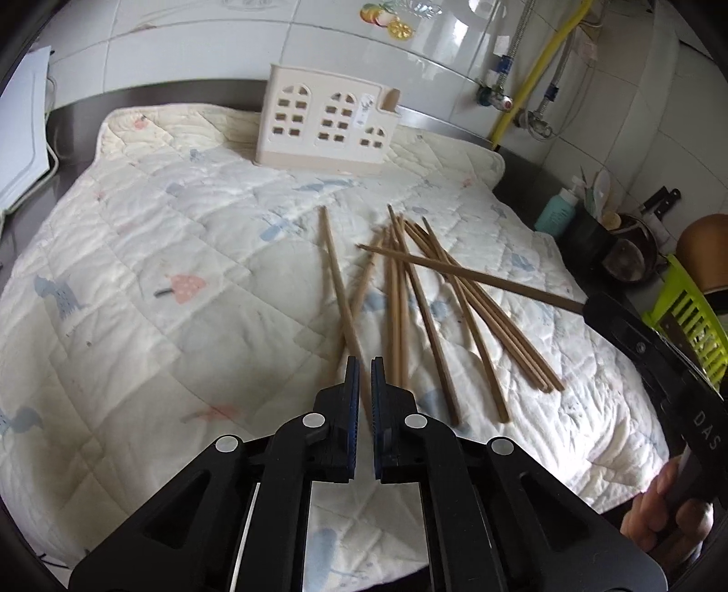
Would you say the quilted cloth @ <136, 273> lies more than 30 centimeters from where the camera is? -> no
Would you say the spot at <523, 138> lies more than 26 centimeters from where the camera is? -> yes
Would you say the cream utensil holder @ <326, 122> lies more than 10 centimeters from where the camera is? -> yes
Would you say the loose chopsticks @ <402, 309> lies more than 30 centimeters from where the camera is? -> no
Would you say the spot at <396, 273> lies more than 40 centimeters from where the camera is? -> no
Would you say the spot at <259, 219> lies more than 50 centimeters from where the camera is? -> no
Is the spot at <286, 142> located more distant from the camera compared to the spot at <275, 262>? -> yes
